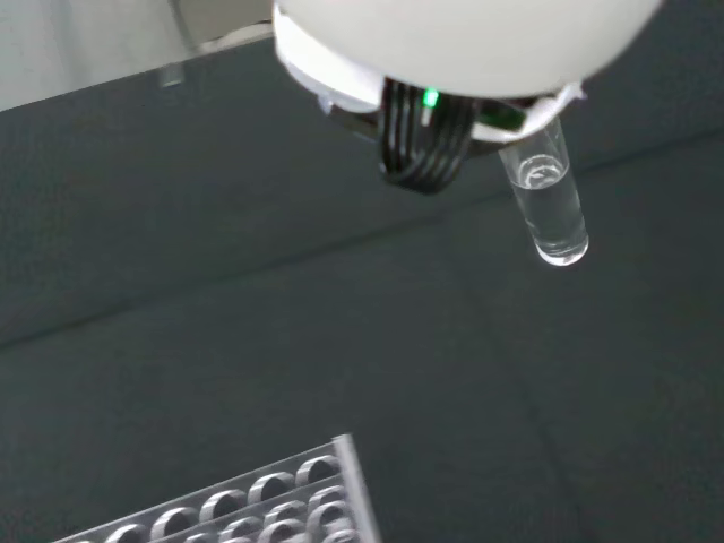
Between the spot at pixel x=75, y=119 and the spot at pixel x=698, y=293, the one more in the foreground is the spot at pixel x=698, y=293.
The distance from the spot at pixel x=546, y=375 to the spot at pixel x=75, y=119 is 53.0 cm.
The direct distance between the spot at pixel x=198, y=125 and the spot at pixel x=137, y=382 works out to 29.0 cm.
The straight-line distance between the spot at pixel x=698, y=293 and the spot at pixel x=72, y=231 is 49.1 cm.
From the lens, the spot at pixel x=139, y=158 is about 64.6 cm away.
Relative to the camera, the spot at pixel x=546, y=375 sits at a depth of 44.5 cm.
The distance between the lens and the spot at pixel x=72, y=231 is 59.1 cm.
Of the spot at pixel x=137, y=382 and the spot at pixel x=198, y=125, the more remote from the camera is the spot at pixel x=198, y=125.
